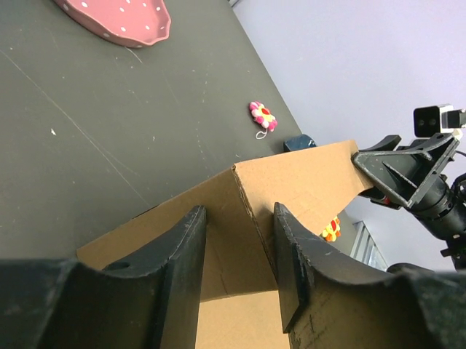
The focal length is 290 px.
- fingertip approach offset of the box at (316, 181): 5 cm
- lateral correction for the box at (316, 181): 6 cm right
